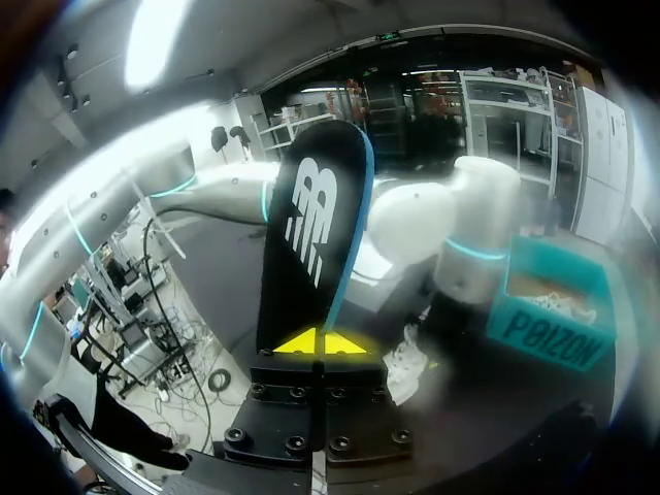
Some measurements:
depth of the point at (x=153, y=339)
1.284 metres
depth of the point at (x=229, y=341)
0.608 metres
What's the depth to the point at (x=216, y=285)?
0.893 metres
